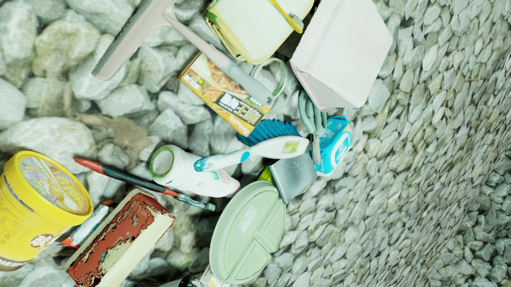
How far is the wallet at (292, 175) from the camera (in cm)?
80.5
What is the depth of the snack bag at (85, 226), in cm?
58.5
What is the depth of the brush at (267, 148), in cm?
68.2
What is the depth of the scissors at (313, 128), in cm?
78.6
